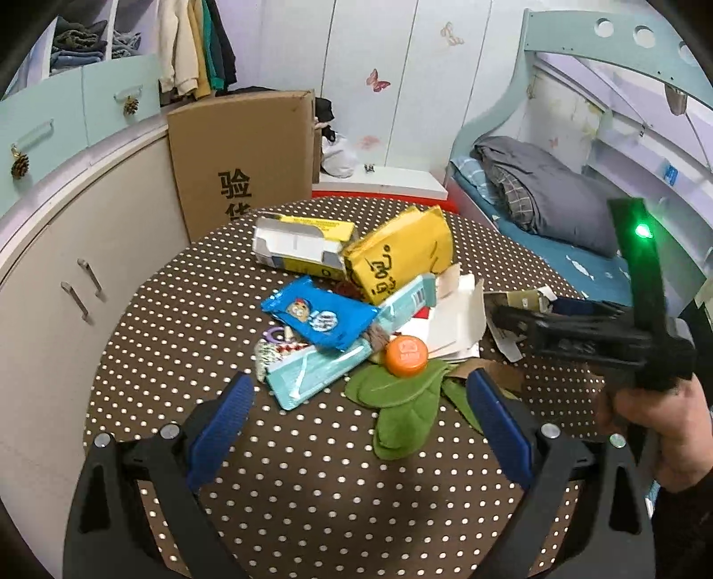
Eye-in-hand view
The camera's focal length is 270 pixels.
What is the depth value of point (x=431, y=359)? Use a full sentence.
Point (x=431, y=359) has a depth from the camera of 19.0 cm.
What is the depth value of point (x=367, y=519)? Use a full sentence.
Point (x=367, y=519) has a depth from the camera of 12.0 cm.
What is the depth value of point (x=531, y=173)? Use a full sentence.
Point (x=531, y=173) has a depth from the camera of 98.1 cm.
What is the depth value of point (x=506, y=427)? Use a full sentence.
Point (x=506, y=427) has a depth from the camera of 7.3 cm.
What is the depth value of point (x=366, y=439)? Use a full sentence.
Point (x=366, y=439) has a depth from the camera of 15.9 cm.
What is the depth value of point (x=459, y=157)? Use a full sentence.
Point (x=459, y=157) has a depth from the camera of 137.5 cm.
How far is point (x=353, y=94) from where the picture was taken? Use a full sentence.
In this image, the depth of point (x=353, y=94) is roughly 113.5 cm.
